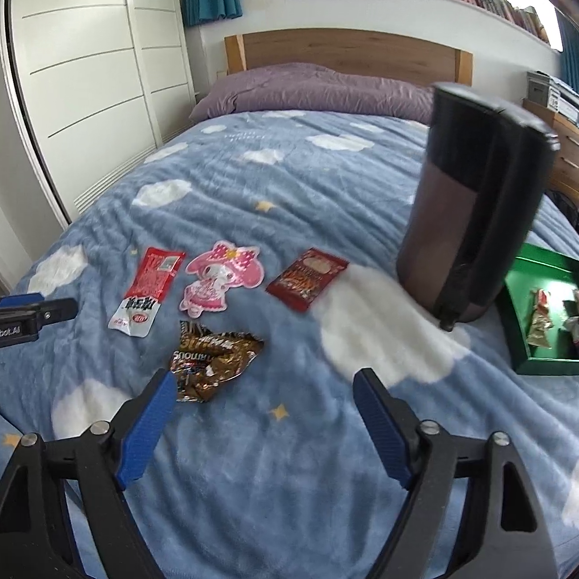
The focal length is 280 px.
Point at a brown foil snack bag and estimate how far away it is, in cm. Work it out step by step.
Position in the image: (207, 358)
Edges: (171, 358), (241, 373)
Apparent size = sqrt((241 - 171)^2 + (373 - 358)^2) = 72 px
Real size: about 6.5 cm
Distance = focal length * real size / apparent size = 280 * 6.5 / 72 = 25.3 cm
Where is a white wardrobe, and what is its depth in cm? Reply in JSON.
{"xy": [95, 127], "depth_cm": 83.6}
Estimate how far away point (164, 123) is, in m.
1.266
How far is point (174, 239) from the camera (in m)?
0.395
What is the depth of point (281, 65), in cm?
117.3
